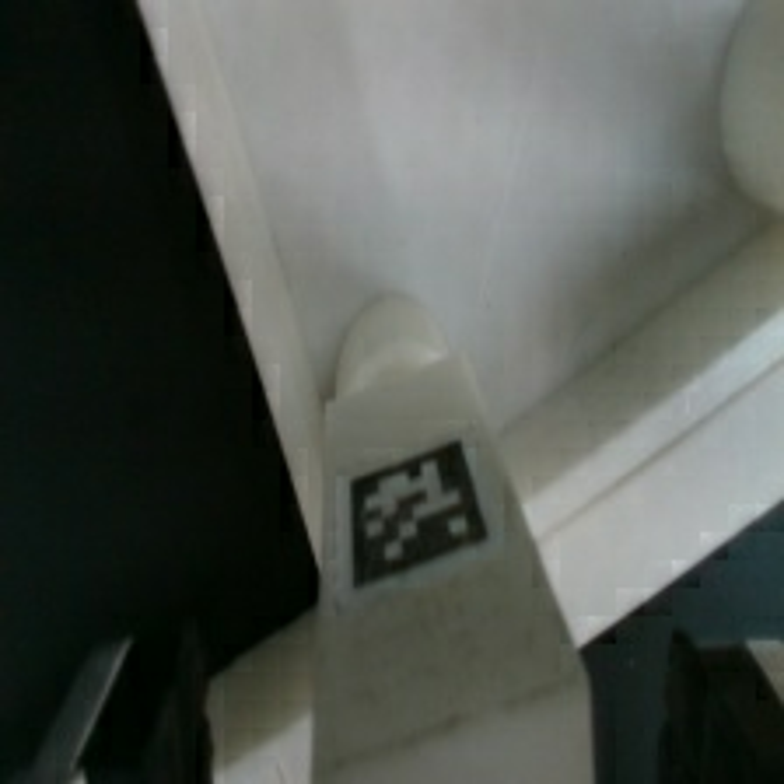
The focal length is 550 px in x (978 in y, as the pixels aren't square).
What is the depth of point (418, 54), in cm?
13.9
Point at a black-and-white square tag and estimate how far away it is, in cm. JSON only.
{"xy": [421, 509], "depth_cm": 8.9}
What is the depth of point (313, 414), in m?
0.139
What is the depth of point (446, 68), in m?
0.140
